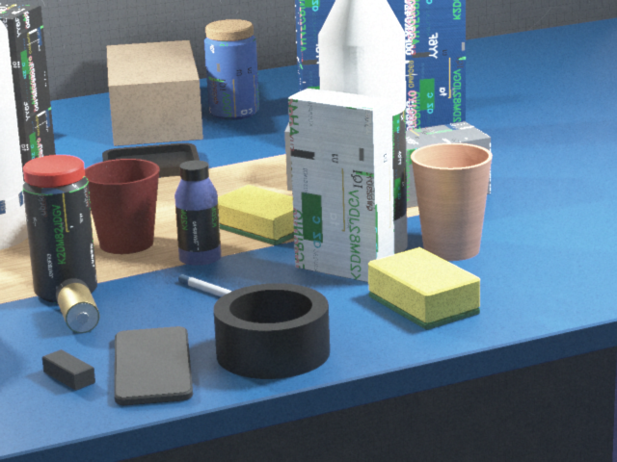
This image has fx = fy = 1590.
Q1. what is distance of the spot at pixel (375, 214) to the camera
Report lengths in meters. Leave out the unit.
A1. 1.58

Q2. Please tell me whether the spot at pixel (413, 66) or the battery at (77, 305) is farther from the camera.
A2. spot at pixel (413, 66)

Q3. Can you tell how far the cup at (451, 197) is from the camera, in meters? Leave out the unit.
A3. 1.63

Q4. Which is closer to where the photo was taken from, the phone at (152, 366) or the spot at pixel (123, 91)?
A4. phone at (152, 366)

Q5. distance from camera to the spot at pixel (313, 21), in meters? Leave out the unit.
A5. 1.94

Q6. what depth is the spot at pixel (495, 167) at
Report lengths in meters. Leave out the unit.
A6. 1.93

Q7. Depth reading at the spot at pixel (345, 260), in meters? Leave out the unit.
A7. 1.62

